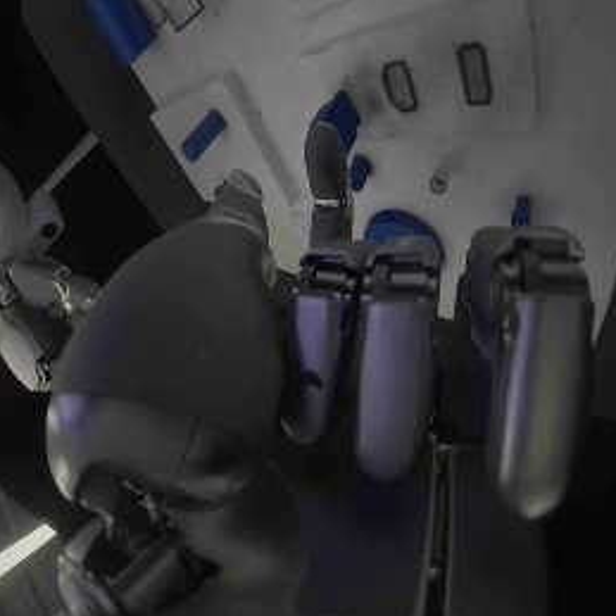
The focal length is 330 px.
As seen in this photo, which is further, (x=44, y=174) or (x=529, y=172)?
(x=44, y=174)

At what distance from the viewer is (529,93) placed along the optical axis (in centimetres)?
10.6

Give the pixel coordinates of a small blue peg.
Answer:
(338,120)

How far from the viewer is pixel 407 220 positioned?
0.209m

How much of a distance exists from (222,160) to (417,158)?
0.169m

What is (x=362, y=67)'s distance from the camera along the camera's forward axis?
0.140 m

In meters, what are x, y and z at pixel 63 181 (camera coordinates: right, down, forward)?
(-0.838, -0.306, 0.866)

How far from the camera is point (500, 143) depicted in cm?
13.9

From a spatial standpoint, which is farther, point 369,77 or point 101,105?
point 101,105

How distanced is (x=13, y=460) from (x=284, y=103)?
1.278 m

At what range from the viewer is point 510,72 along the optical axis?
0.104 metres

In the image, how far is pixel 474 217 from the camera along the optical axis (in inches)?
7.15

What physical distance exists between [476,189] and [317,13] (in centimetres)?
11.7

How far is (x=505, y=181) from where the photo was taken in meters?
0.153

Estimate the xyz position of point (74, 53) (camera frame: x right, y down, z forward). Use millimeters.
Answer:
(-333, -276, 318)

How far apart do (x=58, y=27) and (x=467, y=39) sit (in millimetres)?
517

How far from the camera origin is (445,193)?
0.595 ft

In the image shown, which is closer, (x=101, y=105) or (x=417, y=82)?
(x=417, y=82)
